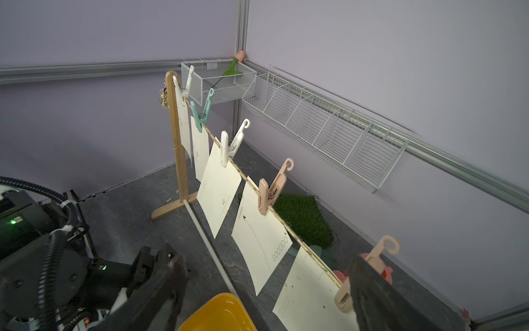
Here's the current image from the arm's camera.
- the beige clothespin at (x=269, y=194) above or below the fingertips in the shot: above
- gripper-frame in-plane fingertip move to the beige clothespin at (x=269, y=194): 0.2 centimetres to the right and 4.8 centimetres down
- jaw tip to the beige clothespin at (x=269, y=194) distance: 13.2 centimetres
